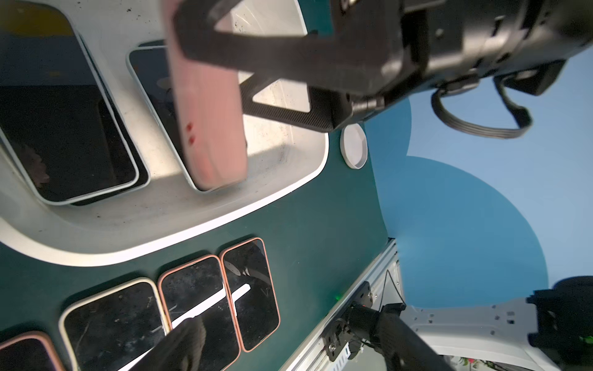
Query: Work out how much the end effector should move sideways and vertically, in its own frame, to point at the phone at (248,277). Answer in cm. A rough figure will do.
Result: The sideways and vertical offset from the gripper's axis to the phone at (248,277) is 7 cm left and 15 cm down.
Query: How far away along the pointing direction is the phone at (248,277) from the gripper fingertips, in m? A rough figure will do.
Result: I'd say 0.17 m.
